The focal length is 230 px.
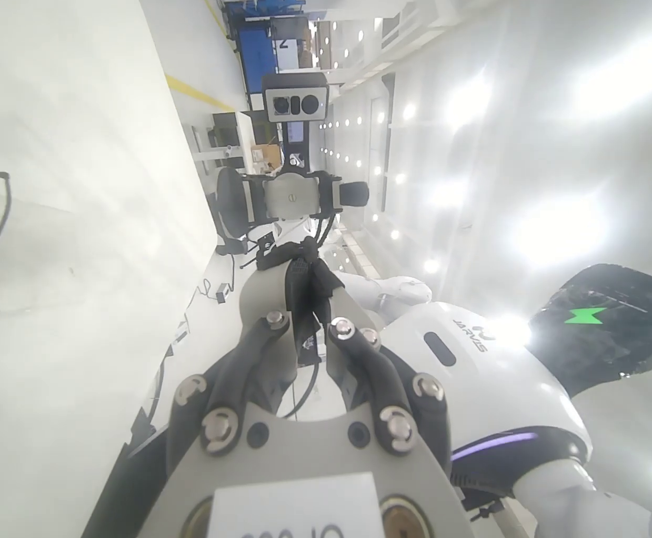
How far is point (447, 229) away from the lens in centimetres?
445.2

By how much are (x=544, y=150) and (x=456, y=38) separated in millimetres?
2463

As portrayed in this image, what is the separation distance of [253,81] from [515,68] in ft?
14.81

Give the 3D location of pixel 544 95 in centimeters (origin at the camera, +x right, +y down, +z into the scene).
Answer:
(272.0, -217.1, 306.8)

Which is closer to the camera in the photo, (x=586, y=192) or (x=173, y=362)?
(x=173, y=362)

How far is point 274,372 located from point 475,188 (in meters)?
4.77

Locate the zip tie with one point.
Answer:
(6,214)

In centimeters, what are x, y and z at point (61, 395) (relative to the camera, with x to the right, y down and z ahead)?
(-27.4, 13.0, 23.0)

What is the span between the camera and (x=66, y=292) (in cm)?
24.8

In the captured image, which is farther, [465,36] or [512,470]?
[465,36]

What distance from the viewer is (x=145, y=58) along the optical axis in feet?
1.55

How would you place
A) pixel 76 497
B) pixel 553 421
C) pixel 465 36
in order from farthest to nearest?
pixel 465 36 → pixel 553 421 → pixel 76 497

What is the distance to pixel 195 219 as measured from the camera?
2.045ft

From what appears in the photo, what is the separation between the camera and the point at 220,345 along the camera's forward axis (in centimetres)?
234.6

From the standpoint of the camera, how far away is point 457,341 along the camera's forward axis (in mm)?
402

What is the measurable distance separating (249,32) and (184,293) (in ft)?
19.42

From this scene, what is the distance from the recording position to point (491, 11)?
136.09 inches

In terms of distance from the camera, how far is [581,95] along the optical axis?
9.138 feet
